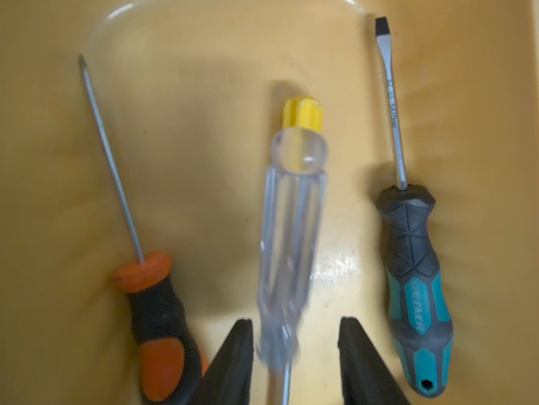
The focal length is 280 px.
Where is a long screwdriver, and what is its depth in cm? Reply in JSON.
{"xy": [420, 322], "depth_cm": 12.9}
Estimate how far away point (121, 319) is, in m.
0.10
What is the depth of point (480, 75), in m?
0.10
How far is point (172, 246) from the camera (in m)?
0.12
